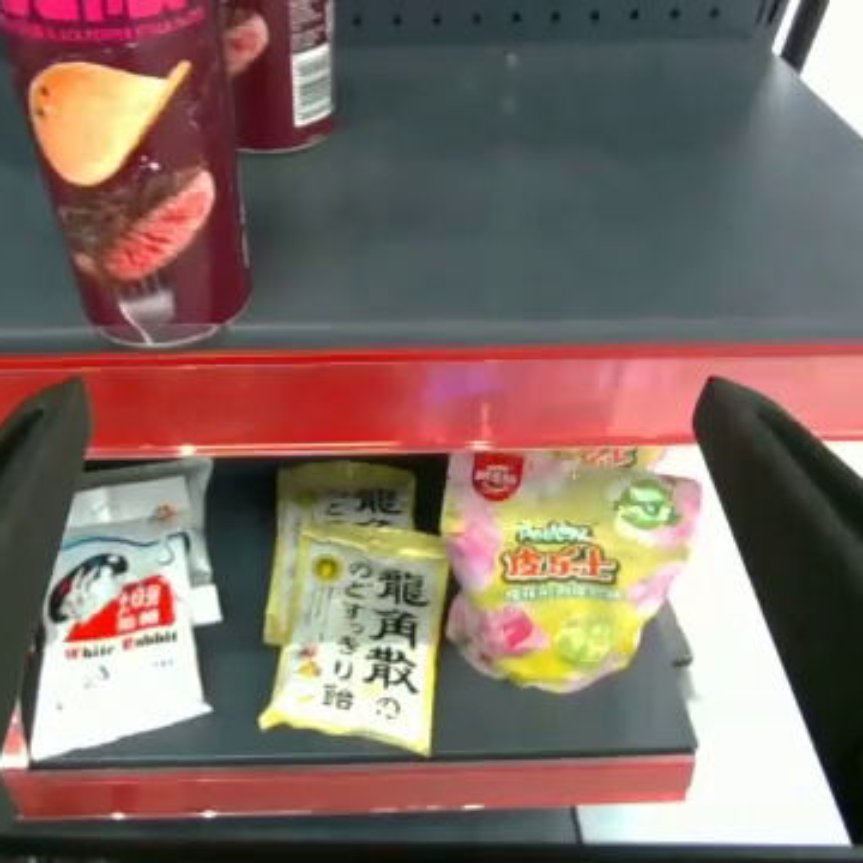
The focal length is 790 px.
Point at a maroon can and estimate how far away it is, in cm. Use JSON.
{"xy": [116, 58], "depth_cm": 21.3}
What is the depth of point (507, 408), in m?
0.294
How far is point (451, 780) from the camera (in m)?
0.602
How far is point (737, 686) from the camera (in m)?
1.222
